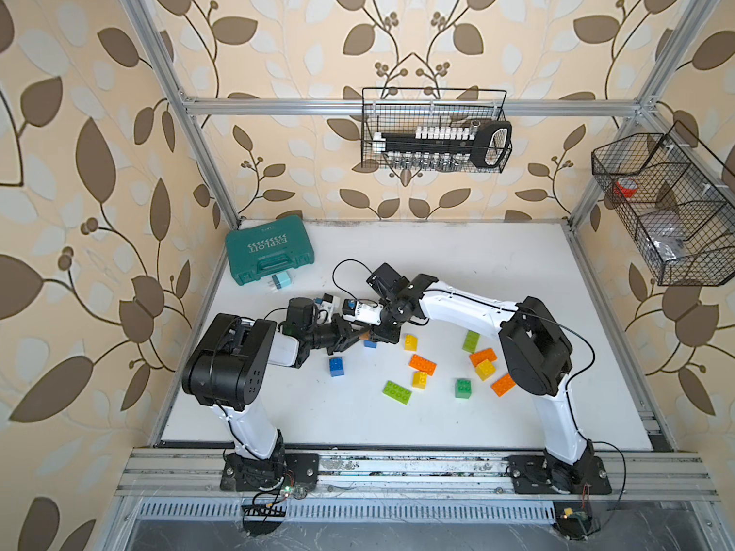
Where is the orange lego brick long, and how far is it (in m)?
(417, 362), 0.907 m
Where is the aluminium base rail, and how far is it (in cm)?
(141, 473), 76.6 cm
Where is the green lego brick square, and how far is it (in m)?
(464, 386), 0.840 m
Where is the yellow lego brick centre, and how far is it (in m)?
(418, 381), 0.862 m
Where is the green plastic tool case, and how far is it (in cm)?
(260, 251), 108.7 cm
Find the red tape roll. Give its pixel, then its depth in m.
(625, 186), 0.887 m
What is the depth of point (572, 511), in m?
0.72
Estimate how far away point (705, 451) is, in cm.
77.1
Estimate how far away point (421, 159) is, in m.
0.90
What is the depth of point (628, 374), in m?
0.91
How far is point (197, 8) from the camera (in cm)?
78.4
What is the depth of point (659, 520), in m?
0.70
